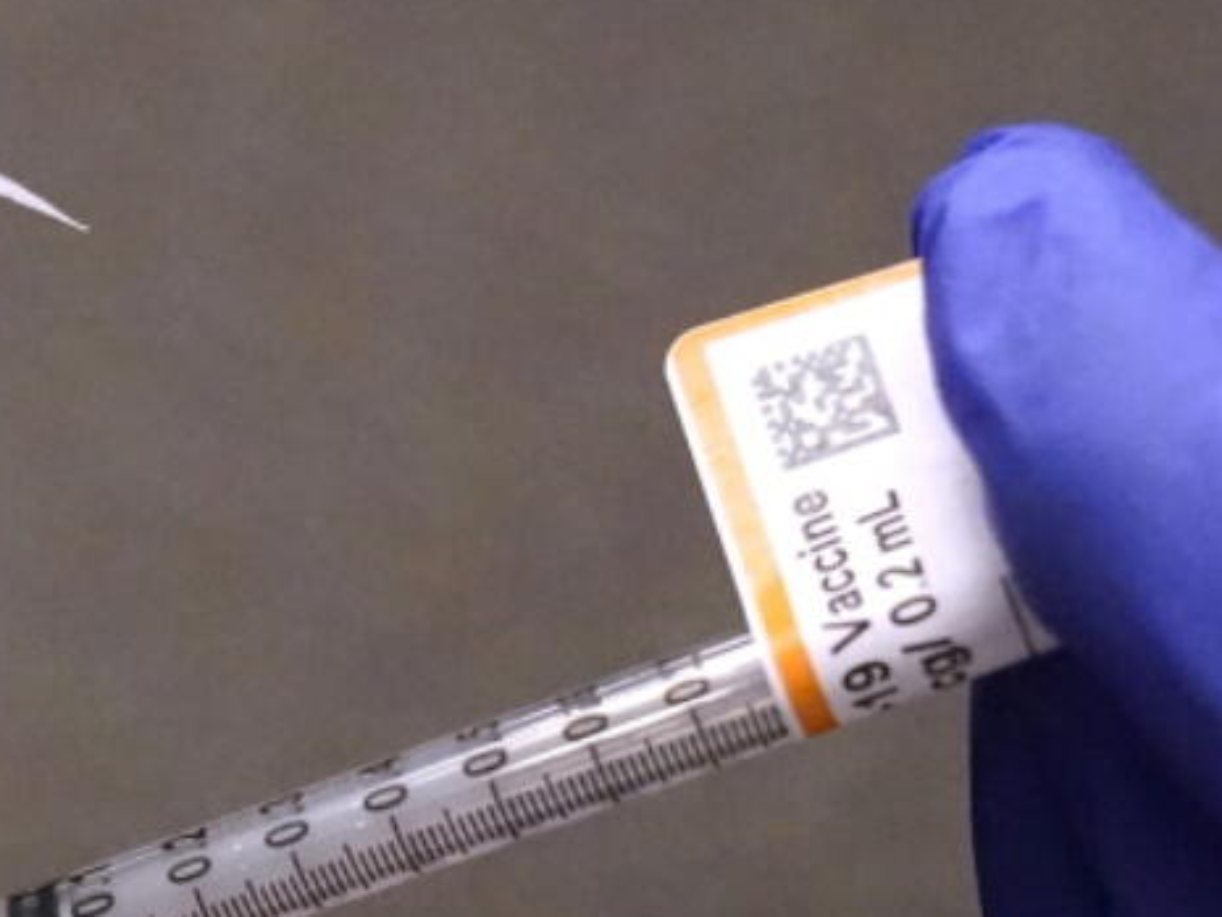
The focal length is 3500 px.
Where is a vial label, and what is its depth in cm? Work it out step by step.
Pixel: (847, 503)
Endpoints: (776, 303), (918, 700)
Size in pixels = √((918 − 776)² + (700 − 303)²) = 422 px
Real size ≈ 2.2 cm
Distance = focal length × real size ÷ size in pixels = 3500 × 2.2 ÷ 422 = 18.2 cm
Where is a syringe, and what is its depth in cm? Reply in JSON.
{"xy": [416, 807], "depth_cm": 21.2}
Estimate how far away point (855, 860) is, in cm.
28.6
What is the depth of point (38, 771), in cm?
29.0
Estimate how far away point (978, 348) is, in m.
0.175
